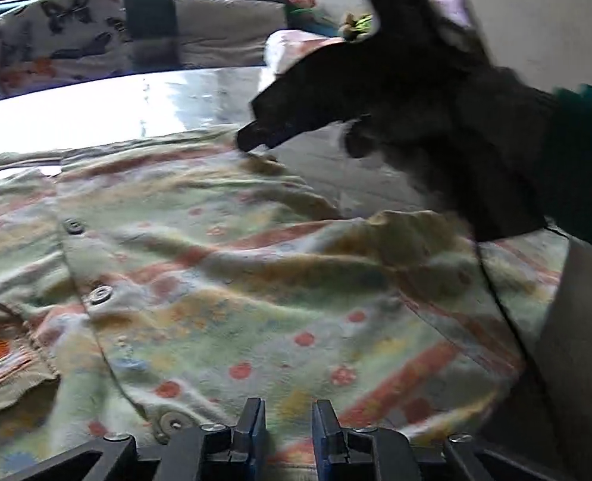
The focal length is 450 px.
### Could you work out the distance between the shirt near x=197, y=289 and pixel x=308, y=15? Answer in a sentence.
The estimated distance from pixel x=308, y=15 to the shirt near x=197, y=289 is 238.4 cm.

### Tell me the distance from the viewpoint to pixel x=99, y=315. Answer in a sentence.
Pixel x=99, y=315 lies at roughly 19.4 cm from the camera.

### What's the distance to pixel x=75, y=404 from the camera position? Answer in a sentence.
Measured from the camera, pixel x=75, y=404 is 14.4 cm away.

